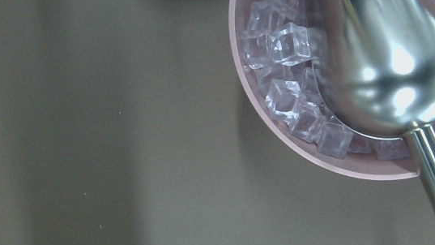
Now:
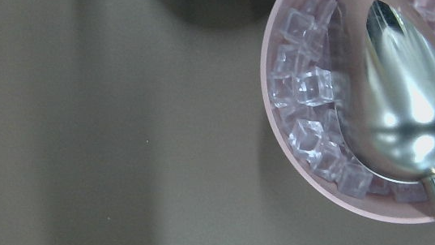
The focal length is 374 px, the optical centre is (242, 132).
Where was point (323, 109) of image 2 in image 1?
[300, 69]
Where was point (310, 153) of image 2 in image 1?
[288, 114]
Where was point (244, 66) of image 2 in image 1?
[218, 28]
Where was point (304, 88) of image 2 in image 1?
[279, 47]
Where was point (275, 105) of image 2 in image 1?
[250, 67]
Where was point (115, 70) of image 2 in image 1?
[82, 39]
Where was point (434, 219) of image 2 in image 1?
[417, 174]
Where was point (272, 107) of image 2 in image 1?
[245, 67]
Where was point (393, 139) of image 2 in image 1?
[372, 93]
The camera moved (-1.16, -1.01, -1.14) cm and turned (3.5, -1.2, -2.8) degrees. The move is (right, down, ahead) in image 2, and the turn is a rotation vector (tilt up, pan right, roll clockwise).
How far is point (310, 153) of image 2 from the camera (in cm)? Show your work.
Same point in image 1: (288, 114)
Lens distortion: small
Without the rotation = (288, 114) rotated by (-3.5, 1.2, 2.8) degrees = (296, 139)
Disparity in x = 296 - 310 = -14 px
Pixels from centre = 296 - 242 = 54 px
Depth = (focal length × move right - pixels from centre × move ahead) / disparity = (374 × (-1.16) - 54 × (-1.14)) / (-14) = (-433.84 - (-61.56)) / (-14) = -372.28 / (-14) = 26.6 cm
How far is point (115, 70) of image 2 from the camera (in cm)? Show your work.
Same point in image 1: (82, 39)
Lens distortion: small
Without the rotation = (82, 39) rotated by (-3.5, 1.2, 2.8) degrees = (97, 56)
Disparity in x = 97 - 115 = -18 px
Pixels from centre = 97 - 242 = -145 px
Depth = (focal length × move right - pixels from centre × move ahead) / disparity = (374 × (-1.16) - (-145) × (-1.14)) / (-18) = (-433.84 - 165.3) / (-18) = -599.14 / (-18) = 33.3 cm
